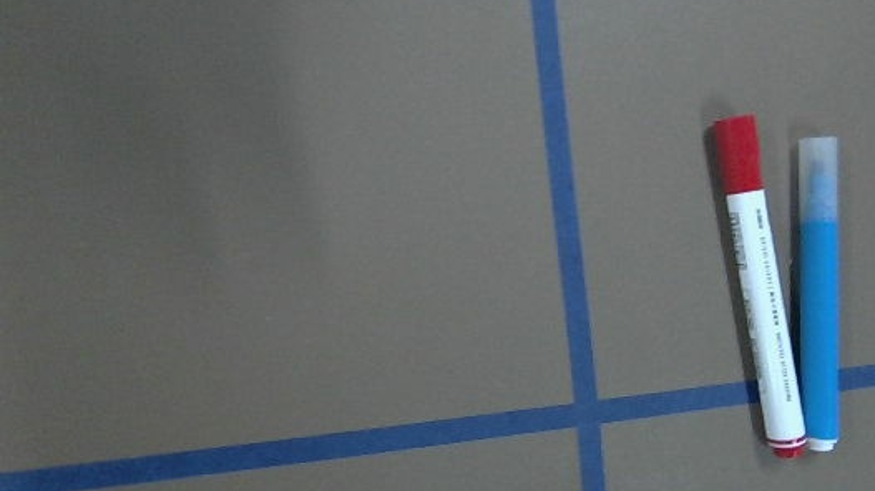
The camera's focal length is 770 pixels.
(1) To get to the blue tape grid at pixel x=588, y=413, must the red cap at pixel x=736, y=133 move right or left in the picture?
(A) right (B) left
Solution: B
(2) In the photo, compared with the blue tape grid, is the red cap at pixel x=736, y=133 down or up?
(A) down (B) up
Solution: B
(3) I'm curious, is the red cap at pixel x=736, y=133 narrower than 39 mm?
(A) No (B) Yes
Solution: B
